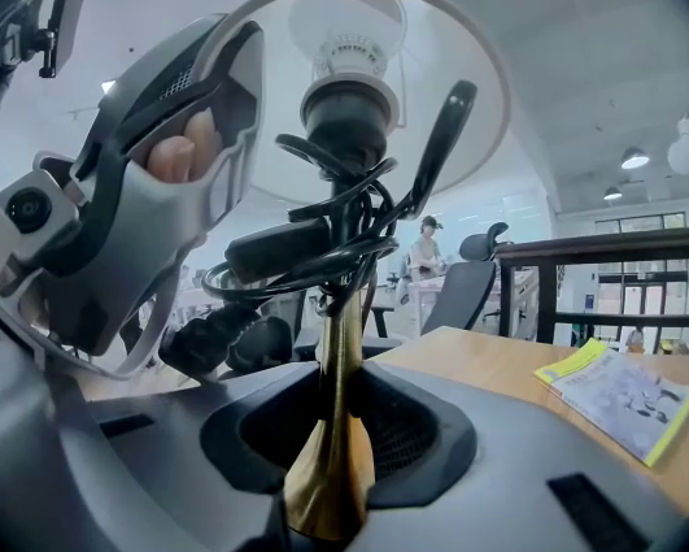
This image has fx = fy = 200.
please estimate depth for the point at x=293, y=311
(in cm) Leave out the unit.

104.3

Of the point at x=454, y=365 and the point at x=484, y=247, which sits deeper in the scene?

point at x=484, y=247

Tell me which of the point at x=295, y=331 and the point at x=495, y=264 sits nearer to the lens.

point at x=495, y=264

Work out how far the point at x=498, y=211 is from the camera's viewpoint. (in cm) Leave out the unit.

386.9

